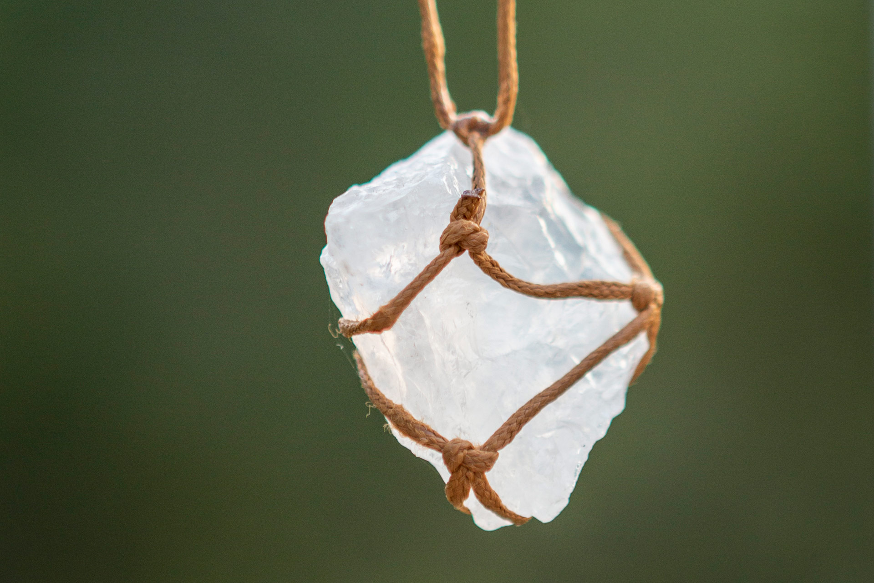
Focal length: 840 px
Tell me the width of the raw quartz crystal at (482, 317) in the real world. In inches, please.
1.0
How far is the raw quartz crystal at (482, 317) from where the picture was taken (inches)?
2.9
